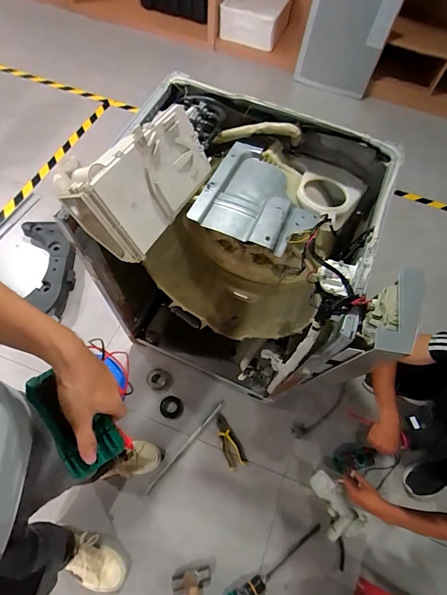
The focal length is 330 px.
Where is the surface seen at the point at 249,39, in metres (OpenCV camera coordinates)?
(0.155, -1.536, 1.974)

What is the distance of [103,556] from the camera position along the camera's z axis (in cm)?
95.4

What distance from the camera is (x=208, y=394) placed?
1.23 meters

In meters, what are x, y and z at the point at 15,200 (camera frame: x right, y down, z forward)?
(-0.988, -0.458, 1.574)

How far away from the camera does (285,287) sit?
1134mm

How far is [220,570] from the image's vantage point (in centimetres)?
99.2

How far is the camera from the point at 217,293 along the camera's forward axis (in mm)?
1180

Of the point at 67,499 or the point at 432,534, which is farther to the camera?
the point at 67,499

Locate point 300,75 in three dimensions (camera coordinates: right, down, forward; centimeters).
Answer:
(47.7, -137.7, 205.1)

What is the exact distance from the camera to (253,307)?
117.7cm

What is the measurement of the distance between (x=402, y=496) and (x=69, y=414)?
1.23 meters

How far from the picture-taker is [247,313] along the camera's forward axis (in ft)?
3.85

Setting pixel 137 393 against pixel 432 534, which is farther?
pixel 137 393

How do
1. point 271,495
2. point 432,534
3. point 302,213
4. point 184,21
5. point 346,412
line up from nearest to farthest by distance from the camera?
point 302,213, point 432,534, point 271,495, point 346,412, point 184,21

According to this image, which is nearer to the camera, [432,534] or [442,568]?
[432,534]

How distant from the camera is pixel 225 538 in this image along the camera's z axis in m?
1.03

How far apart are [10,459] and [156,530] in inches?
32.79

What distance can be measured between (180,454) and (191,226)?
77.5 centimetres

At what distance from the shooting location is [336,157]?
81.5 centimetres

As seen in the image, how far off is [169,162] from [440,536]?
41.49 inches

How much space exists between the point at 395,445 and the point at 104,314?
1.14 m

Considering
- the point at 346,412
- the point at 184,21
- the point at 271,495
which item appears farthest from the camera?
the point at 184,21

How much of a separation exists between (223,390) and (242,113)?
2.958 feet
